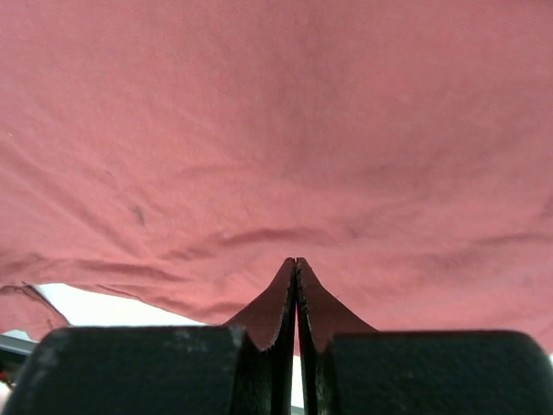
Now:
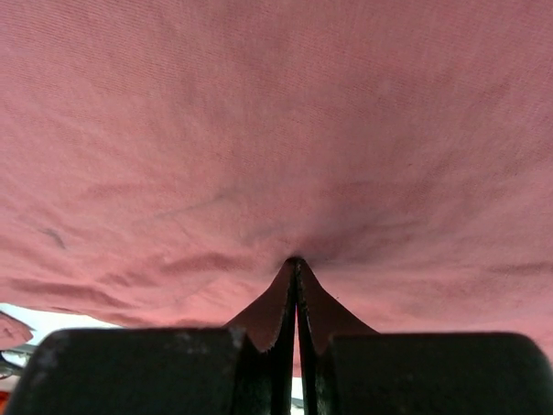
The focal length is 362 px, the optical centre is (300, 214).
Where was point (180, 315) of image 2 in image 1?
[219, 297]
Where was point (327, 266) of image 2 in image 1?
[353, 241]
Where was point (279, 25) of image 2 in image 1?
[333, 52]
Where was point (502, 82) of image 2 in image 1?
[465, 88]
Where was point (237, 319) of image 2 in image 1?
on the gripper
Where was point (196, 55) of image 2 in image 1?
[280, 70]
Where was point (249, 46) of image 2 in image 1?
[313, 65]
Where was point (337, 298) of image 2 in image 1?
[355, 274]
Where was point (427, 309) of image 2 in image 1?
[427, 283]
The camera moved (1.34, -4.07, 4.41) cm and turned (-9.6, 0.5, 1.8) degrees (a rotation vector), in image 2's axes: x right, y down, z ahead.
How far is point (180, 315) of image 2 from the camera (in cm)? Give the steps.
Same point in image 1: (219, 297)
Lens distortion: small
Without the rotation = (219, 297) rotated by (9.6, -0.5, -1.8) degrees = (219, 238)
Disparity in y = 238 − 315 = -77 px
Pixels from centre = 238 − 214 = 24 px
Depth = (focal length × move down − pixels from centre × move ahead) ÷ disparity = (362 × (-4.07) − 24 × 4.41) ÷ (-77) = (-1473.34 − 105.84) ÷ (-77) = -1579.18 ÷ (-77) = 20.5 cm
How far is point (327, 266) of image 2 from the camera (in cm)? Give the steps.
Same point in image 1: (353, 241)
Lens distortion: small
Without the rotation = (353, 241) rotated by (9.6, -0.5, -1.8) degrees = (350, 179)
Disparity in y = 179 − 266 = -87 px
Pixels from centre = 179 − 214 = -35 px
Depth = (focal length × move down − pixels from centre × move ahead) ÷ disparity = (362 × (-4.07) − (-35) × 4.41) ÷ (-87) = (-1473.34 − (-154.35)) ÷ (-87) = -1318.99 ÷ (-87) = 15.2 cm
